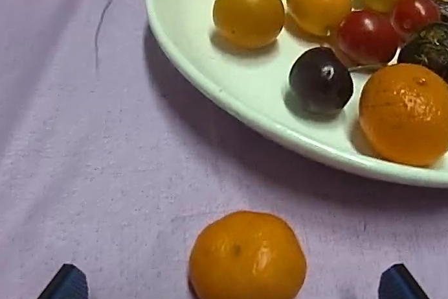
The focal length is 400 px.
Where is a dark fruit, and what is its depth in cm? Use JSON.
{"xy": [320, 80], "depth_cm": 16.4}
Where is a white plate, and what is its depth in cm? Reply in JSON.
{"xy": [248, 86], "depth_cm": 18.6}
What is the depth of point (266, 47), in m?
0.21
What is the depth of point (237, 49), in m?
0.20
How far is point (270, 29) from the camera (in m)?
0.19
